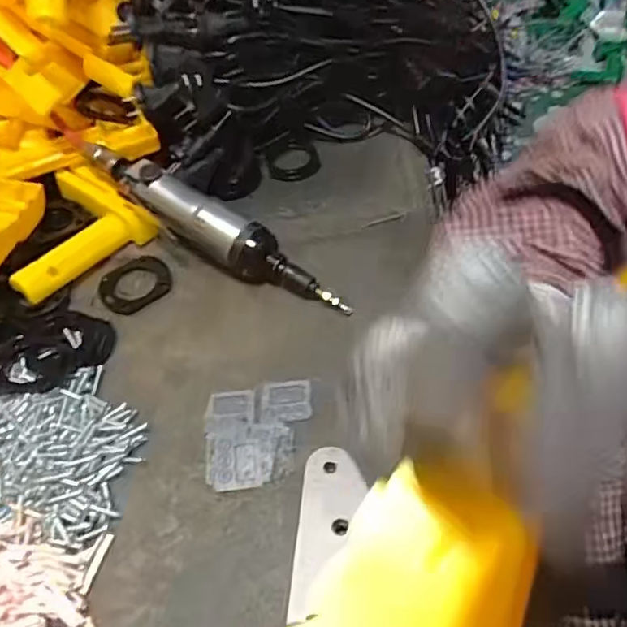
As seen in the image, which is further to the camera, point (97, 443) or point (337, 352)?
point (337, 352)

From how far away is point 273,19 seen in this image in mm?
473

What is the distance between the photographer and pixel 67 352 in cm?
39.3

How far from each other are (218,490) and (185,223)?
8.24 inches

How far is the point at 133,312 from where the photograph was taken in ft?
1.389

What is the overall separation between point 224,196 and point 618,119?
304 mm

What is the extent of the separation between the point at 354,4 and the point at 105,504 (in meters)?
0.458

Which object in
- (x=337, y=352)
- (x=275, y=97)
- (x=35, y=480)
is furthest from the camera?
(x=275, y=97)

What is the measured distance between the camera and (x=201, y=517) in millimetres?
328

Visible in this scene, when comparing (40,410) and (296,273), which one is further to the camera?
(296,273)

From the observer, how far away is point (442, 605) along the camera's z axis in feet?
0.304

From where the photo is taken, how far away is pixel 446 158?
53.2 centimetres

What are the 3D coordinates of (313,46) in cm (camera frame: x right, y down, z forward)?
(0.0, -23.3, 48.8)

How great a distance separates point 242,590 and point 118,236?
29.6 cm

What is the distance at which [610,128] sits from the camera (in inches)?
12.96

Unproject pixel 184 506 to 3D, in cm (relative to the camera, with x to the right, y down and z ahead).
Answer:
(-7.9, 11.8, 33.3)

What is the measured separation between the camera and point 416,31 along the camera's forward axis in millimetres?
513

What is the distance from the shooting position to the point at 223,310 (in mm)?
424

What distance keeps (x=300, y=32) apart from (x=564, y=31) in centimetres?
153.2

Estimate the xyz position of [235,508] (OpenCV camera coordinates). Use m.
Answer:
(-0.047, 0.118, 0.330)

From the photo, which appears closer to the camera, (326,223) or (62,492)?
(62,492)

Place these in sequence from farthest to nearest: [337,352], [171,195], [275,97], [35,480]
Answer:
1. [275,97]
2. [171,195]
3. [337,352]
4. [35,480]

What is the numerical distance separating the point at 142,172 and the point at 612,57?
175.5 cm
